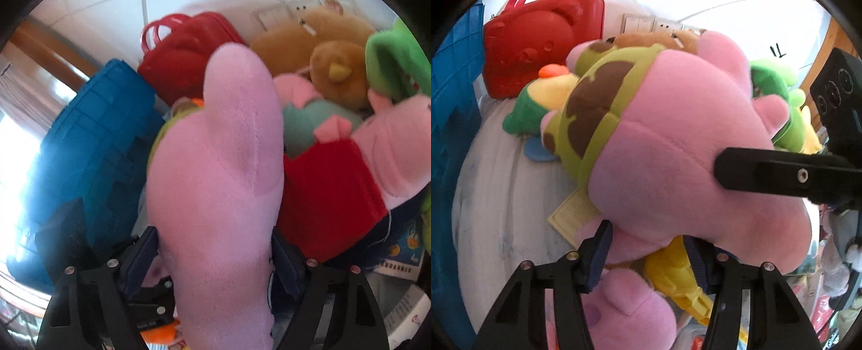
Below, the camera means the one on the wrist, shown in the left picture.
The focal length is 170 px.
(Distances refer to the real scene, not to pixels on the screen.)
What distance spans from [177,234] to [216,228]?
24 millimetres

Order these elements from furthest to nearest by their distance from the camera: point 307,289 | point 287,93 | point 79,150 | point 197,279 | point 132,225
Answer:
point 132,225 > point 79,150 > point 287,93 > point 197,279 > point 307,289

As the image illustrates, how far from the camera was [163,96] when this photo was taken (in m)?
0.429

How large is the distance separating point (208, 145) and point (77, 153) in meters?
0.296

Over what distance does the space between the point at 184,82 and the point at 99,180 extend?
298 mm

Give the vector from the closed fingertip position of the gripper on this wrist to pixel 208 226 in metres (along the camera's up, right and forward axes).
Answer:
(0.014, -0.003, -0.041)

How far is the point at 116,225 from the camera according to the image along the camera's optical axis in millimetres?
308

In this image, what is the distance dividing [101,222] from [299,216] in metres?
0.335

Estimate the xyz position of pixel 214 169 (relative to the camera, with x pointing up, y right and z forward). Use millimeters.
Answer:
(8, 1, 92)

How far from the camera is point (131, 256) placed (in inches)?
3.17

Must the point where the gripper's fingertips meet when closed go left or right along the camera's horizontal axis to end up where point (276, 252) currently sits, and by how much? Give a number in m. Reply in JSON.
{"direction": "right", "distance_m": 0.038}

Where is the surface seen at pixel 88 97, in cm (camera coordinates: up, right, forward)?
(18.7, -26.7, 24.8)

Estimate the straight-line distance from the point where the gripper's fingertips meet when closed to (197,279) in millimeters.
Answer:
48

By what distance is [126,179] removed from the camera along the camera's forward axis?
1.088 feet

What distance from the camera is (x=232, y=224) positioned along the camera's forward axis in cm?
8.7

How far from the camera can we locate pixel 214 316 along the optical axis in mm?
78

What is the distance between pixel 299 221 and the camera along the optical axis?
12.0 centimetres

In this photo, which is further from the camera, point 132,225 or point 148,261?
point 132,225

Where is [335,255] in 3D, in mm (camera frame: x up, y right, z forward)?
(-59, 103, 101)

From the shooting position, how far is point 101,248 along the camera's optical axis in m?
0.267

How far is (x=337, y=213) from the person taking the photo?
94 mm

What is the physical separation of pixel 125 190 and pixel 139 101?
22.7cm

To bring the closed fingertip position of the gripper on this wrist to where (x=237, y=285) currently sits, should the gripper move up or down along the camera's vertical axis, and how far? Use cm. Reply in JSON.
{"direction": "down", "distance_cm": 2.2}

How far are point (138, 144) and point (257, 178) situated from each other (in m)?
0.348

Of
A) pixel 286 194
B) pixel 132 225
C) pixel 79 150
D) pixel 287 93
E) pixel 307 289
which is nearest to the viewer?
pixel 307 289

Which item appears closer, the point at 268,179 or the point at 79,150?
the point at 268,179
